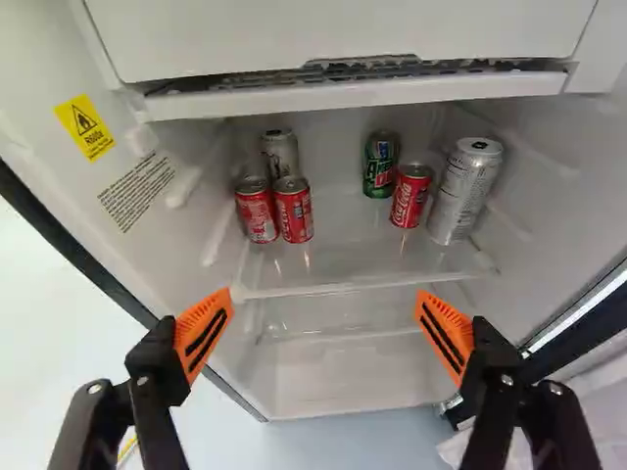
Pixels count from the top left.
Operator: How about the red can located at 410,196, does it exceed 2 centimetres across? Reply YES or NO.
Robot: YES
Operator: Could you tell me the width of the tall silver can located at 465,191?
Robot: Close to 6.5 centimetres.
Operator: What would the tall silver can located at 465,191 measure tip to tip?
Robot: Roughly 16.4 centimetres at its longest.
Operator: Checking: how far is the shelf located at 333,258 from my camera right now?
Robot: Maybe 55.3 centimetres.
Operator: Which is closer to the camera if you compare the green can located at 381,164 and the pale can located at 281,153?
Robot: Going with the pale can.
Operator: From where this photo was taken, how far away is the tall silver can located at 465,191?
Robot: 31.4 centimetres, roughly.
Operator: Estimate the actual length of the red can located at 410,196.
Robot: I make the red can located at 410,196 about 11.3 centimetres.
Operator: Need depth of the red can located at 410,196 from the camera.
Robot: The camera is 37.5 centimetres from the red can located at 410,196.
